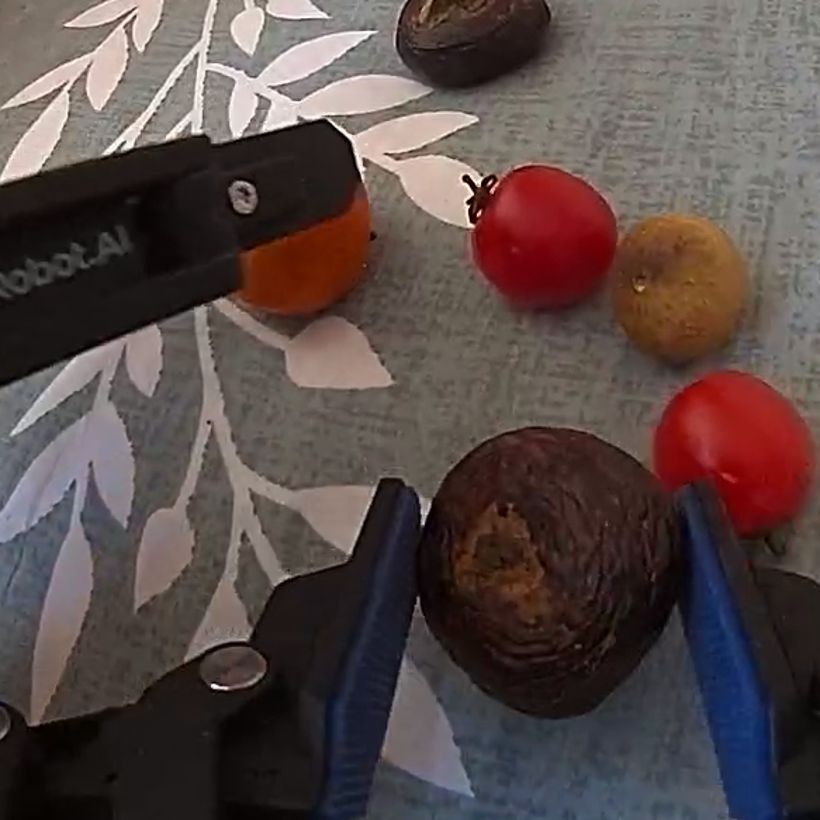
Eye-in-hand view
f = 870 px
<question>Depth check: which is nearer the camera, the dark brown fruit at (545,570) or the orange at (303,272)?</question>
<answer>From the camera's viewpoint, the closer of the dark brown fruit at (545,570) and the orange at (303,272) is the dark brown fruit.</answer>
<question>How far is the dark brown fruit at (545,570) away from the orange at (303,272)?</question>
<answer>The dark brown fruit at (545,570) and the orange at (303,272) are 9.4 cm apart.</answer>
<question>width of the dark brown fruit at (545,570)?</question>
<answer>To fit around the dark brown fruit at (545,570), the fingers should spread 3.5 cm.</answer>
